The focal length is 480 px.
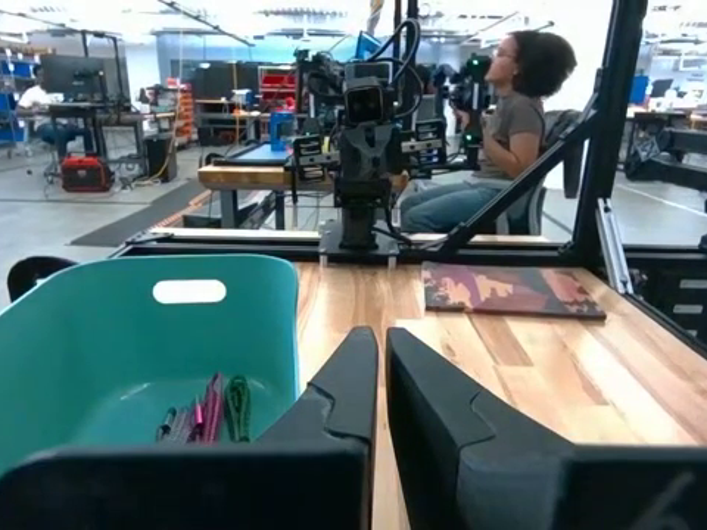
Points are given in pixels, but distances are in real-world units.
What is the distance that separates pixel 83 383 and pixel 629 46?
2.550ft

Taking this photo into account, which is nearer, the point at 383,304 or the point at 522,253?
the point at 383,304

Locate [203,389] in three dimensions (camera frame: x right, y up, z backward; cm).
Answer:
(-13.4, -11.1, -42.4)

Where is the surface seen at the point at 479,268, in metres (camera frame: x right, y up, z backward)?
(0.189, -0.006, -0.719)

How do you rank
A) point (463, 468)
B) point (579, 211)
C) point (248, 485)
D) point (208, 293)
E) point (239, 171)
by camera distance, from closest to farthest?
point (248, 485)
point (463, 468)
point (208, 293)
point (579, 211)
point (239, 171)

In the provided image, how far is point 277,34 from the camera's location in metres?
4.876

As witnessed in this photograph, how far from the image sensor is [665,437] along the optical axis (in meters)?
0.374

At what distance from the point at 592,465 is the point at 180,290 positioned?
0.427 metres

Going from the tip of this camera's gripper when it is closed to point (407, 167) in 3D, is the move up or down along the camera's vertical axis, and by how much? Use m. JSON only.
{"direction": "up", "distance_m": 0.142}

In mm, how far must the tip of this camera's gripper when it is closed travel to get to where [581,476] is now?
75

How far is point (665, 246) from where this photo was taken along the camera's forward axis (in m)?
0.792

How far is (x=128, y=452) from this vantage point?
35 mm

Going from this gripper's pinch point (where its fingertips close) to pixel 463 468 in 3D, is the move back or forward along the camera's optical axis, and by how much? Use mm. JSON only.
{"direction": "back", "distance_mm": 53}

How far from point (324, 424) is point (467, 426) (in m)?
0.019

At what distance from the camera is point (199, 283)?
42.6 centimetres

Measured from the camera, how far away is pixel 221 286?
0.427 m

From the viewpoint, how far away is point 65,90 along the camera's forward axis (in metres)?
4.909

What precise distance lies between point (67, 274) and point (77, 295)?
0.82 inches

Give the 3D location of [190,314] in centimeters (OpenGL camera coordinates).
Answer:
(-14.8, -4.5, -43.1)

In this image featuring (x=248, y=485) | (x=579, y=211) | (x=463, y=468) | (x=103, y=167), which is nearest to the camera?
(x=248, y=485)

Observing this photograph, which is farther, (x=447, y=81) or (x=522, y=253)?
(x=522, y=253)

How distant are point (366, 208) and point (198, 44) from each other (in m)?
5.053

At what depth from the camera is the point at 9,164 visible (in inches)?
212.22

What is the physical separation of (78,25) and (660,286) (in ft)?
19.296

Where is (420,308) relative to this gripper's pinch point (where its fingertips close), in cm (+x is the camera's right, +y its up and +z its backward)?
(7.5, -3.5, -49.0)

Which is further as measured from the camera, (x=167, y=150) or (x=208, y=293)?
(x=167, y=150)

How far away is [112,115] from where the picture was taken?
5.020 m
